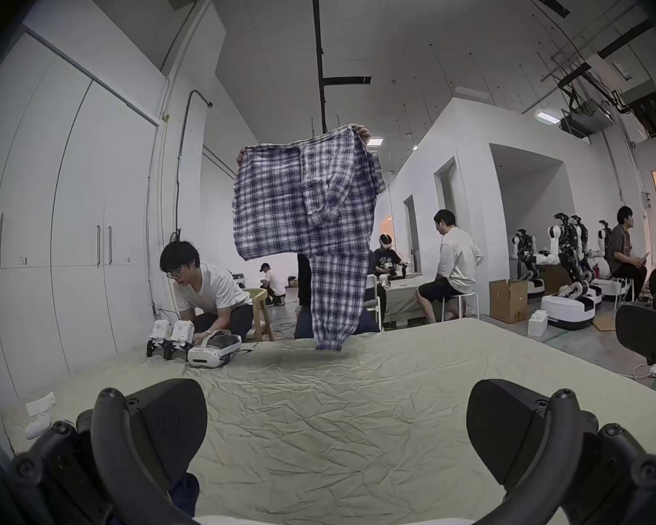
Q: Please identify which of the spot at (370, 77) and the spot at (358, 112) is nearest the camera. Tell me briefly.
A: The spot at (370, 77) is nearer the lens.
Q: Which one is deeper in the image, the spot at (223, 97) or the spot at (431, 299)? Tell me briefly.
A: Farther: the spot at (223, 97)
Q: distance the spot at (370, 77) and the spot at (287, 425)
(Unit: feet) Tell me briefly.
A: Around 21.8 feet, point to point.
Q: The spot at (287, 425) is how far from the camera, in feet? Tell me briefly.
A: I'd estimate 1.5 feet.
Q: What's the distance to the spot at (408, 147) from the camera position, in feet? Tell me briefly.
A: 26.2 feet or so.
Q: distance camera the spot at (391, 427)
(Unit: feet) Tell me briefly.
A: About 1.4 feet.
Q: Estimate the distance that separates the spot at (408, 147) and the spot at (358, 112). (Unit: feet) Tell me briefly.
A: Estimated: 9.3 feet.
